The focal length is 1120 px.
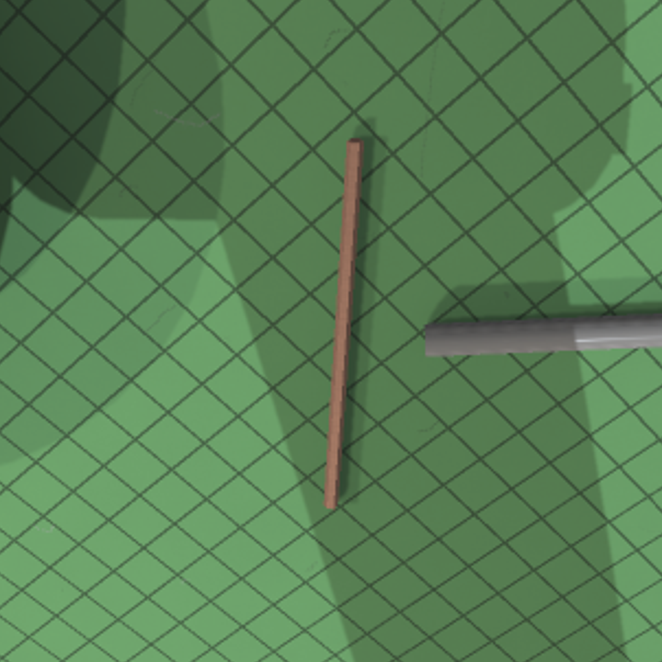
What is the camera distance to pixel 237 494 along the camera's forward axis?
0.800ft

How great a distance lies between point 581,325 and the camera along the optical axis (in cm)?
21.3

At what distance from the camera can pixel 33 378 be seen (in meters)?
0.23

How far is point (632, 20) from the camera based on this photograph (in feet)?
0.63

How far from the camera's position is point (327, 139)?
8.06 inches

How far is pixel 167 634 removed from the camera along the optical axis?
10.43 inches

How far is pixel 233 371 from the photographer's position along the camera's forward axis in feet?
0.75

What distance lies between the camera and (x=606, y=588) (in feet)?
0.82
